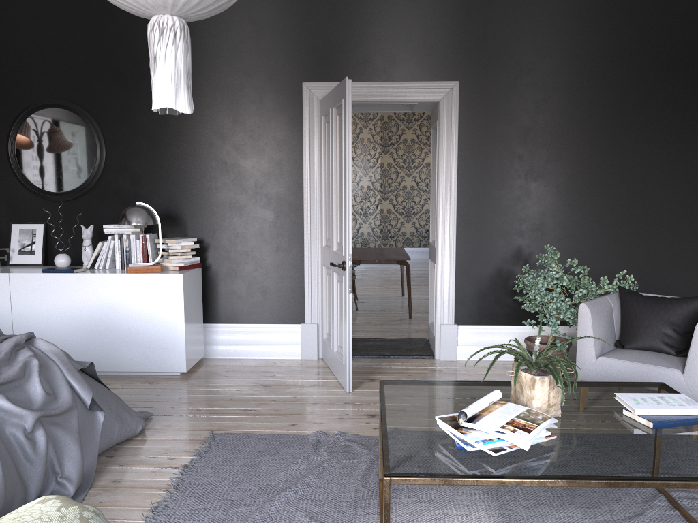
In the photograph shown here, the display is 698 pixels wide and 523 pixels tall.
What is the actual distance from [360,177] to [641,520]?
1189 centimetres

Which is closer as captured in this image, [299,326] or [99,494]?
[99,494]

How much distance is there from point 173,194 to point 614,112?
13.3 ft

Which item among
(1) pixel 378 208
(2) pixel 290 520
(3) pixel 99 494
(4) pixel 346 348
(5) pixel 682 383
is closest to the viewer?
(2) pixel 290 520

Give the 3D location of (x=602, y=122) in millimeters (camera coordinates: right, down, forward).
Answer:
(2247, -1344, 5364)

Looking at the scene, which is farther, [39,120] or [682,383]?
[39,120]

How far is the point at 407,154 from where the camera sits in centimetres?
1434

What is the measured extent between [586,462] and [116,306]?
13.3 feet

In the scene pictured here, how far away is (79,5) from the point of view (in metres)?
5.41

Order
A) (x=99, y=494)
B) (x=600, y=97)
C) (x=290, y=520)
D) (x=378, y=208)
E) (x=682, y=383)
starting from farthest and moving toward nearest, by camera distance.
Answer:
(x=378, y=208) → (x=600, y=97) → (x=682, y=383) → (x=99, y=494) → (x=290, y=520)

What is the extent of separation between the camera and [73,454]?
3.12 m

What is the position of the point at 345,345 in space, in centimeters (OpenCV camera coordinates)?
(-2, 56, 466)

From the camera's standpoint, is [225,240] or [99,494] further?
[225,240]

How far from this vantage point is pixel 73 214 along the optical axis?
5640 mm

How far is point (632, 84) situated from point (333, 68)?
2.63 meters

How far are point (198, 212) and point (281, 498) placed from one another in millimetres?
3286

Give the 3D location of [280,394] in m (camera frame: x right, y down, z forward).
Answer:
(-0.53, 0.93, 4.66)

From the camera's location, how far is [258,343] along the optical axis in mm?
5707

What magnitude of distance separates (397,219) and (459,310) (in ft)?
29.7

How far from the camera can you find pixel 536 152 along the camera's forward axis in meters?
5.42

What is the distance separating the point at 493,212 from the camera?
18.0 feet

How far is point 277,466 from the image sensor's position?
338 centimetres

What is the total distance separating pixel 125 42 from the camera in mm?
5432
